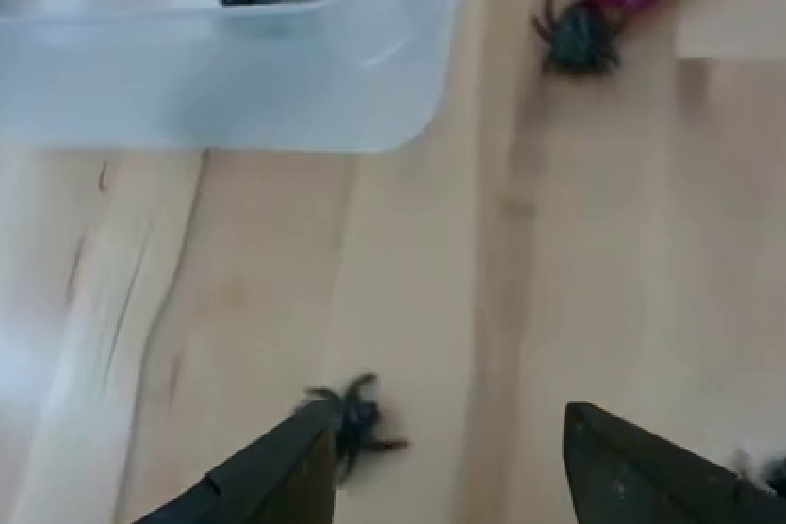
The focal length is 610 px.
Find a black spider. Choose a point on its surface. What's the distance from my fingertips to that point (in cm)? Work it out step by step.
Where the fingertips would meet: pixel (454, 428), depth: about 11.0 cm
Black spider: pixel (577, 34), depth: about 17.6 cm
Ahead = object depth - fingertip depth = 17.6 - 11.0 = 6.6 cm
Right of the fingertips: about 4.2 cm
Down from the fingertips: about -10.2 cm
Distance = sqrt(ahead^2 + right^2 + down^2) = sqrt(6.6^2 + 4.2^2 + (-10.2)^2) = 12.9 cm
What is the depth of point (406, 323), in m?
0.168
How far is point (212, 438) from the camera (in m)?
0.172
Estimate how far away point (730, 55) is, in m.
0.166
